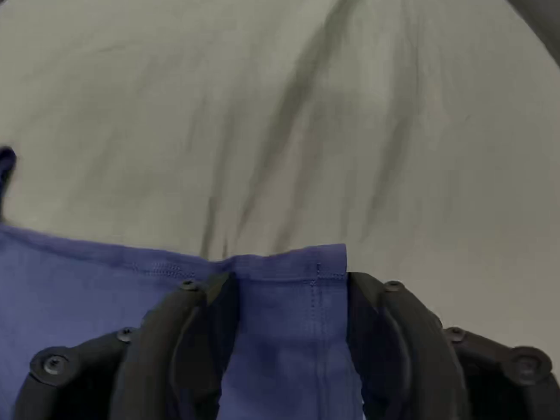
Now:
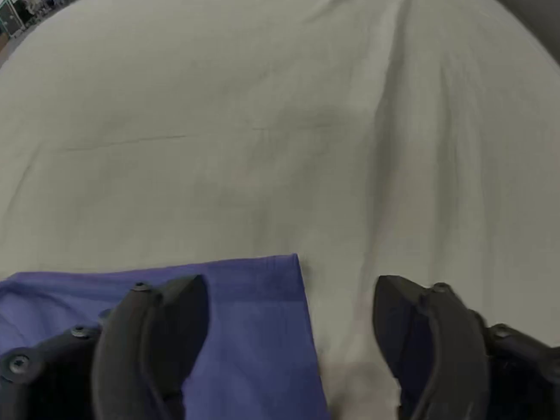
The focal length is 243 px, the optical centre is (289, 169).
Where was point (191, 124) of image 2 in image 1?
[142, 20]
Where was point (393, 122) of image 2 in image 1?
[348, 14]
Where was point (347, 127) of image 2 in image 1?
[297, 14]
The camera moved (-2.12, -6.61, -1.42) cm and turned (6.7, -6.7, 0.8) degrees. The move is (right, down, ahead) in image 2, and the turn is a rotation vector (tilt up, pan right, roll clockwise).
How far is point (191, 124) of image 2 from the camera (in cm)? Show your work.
Match in image 1: (142, 20)
Lens distortion: too large to triangulate
Depth by eye ≈ 19.6 cm
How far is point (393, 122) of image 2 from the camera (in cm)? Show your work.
Match in image 1: (348, 14)
Lens distortion: too large to triangulate
Depth by eye ≈ 18.8 cm
